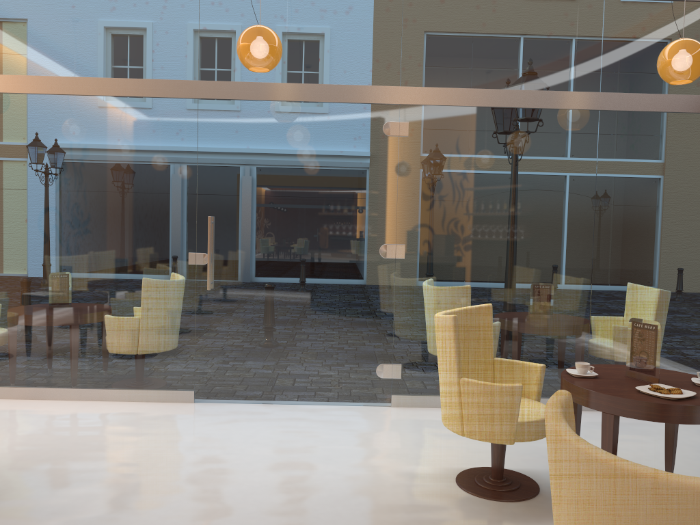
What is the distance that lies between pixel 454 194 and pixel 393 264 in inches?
30.1

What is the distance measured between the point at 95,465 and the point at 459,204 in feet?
10.7

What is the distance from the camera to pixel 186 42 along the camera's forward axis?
489cm

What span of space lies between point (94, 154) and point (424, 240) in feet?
9.10

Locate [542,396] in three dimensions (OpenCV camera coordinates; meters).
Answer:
(1.61, 1.12, 5.08)

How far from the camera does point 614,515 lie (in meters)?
1.29

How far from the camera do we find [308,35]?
490 cm

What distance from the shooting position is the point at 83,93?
16.0 feet

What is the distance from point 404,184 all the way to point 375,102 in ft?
2.31

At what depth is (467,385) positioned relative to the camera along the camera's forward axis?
325 centimetres

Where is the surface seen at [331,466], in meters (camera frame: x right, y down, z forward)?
(-0.12, 1.26, 3.75)

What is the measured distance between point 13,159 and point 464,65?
374 centimetres

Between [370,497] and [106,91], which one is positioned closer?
[370,497]

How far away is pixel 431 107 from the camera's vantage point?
4946 millimetres

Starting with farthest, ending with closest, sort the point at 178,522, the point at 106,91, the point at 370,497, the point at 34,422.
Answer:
1. the point at 106,91
2. the point at 34,422
3. the point at 370,497
4. the point at 178,522

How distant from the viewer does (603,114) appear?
16.3 feet

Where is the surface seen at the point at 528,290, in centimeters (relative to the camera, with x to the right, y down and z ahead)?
(148, 23, 503)

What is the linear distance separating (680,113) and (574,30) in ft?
3.65

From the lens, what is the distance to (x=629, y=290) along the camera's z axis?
5.05m

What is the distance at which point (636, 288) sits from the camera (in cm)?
505

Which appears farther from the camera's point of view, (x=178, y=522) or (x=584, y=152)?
(x=584, y=152)

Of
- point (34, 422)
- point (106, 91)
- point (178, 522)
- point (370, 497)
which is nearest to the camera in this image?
point (178, 522)

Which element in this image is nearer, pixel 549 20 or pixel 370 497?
pixel 370 497
